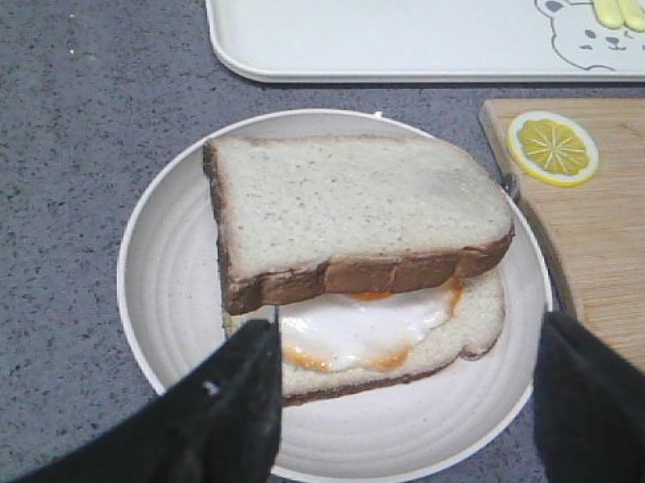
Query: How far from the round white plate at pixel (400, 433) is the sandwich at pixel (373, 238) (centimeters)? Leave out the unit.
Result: 8.4
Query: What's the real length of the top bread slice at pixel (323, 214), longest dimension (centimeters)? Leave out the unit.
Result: 13.9
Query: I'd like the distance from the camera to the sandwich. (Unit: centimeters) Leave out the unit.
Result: 28.3
